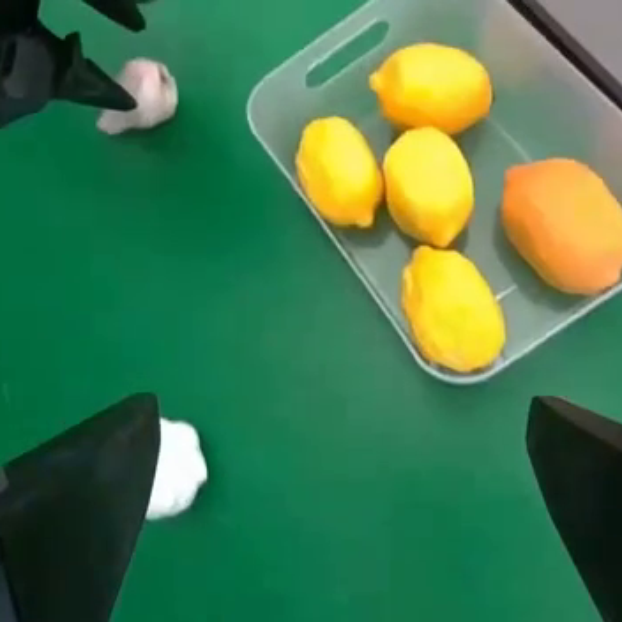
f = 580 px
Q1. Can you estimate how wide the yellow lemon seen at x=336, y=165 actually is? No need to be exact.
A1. Roughly 4 centimeters

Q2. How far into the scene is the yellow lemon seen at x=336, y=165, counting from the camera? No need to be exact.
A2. Roughly 32 centimeters

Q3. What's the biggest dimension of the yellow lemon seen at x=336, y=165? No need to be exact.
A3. Roughly 7 centimeters

